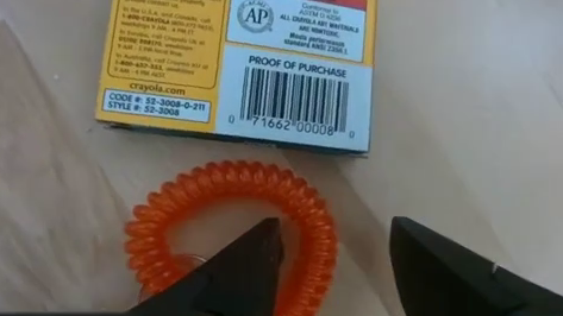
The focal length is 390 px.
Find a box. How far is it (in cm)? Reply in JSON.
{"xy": [242, 39], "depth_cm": 9.4}
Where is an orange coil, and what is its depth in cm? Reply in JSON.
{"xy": [225, 181], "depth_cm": 9.5}
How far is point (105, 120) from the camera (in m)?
0.088
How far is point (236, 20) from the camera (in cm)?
9.5
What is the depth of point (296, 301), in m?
0.094
